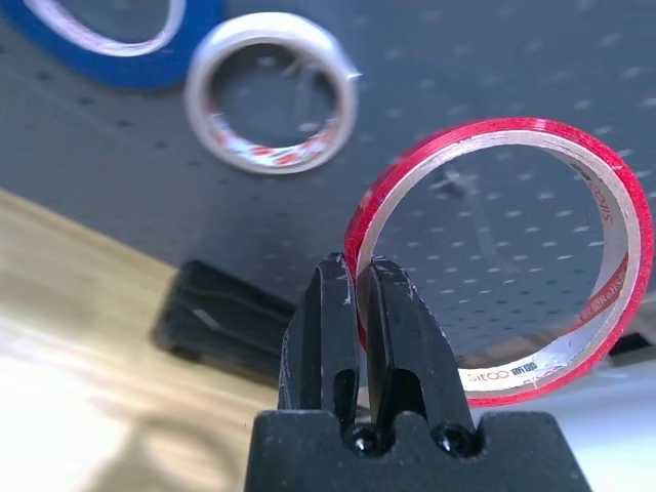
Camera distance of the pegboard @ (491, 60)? 0.215 metres
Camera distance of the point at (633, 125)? 0.238 metres
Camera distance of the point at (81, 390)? 0.314 metres
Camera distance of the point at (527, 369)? 0.149 metres
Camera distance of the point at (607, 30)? 0.199 metres
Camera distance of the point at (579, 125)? 0.240 metres
